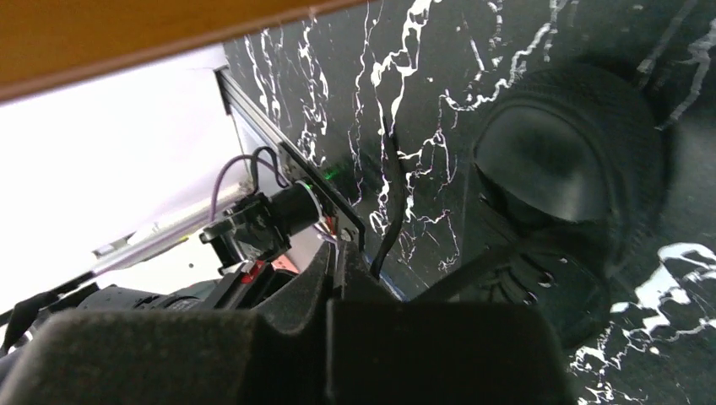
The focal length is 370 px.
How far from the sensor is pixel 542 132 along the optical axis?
0.475 feet

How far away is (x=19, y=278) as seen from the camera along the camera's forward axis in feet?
2.103

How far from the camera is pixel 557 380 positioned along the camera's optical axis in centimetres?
2.9

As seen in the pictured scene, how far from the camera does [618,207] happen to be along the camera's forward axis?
0.463 ft

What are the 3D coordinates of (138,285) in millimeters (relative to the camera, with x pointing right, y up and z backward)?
(-268, -97, -442)

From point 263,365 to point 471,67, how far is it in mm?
205

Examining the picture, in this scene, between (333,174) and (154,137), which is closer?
(333,174)

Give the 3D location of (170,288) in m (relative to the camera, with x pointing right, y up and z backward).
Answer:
(-0.225, -0.098, -0.437)

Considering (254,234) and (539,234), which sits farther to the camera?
(254,234)

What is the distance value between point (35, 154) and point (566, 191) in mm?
681

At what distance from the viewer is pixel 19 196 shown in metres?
0.555

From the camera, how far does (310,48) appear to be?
34.3 centimetres

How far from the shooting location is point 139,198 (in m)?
0.688

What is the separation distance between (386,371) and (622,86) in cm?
15.2

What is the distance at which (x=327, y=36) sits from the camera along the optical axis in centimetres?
31.1

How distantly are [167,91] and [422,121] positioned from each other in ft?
1.642

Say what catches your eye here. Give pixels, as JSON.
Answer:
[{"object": "orange rack", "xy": [127, 34]}]

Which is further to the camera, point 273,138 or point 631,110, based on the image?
point 273,138
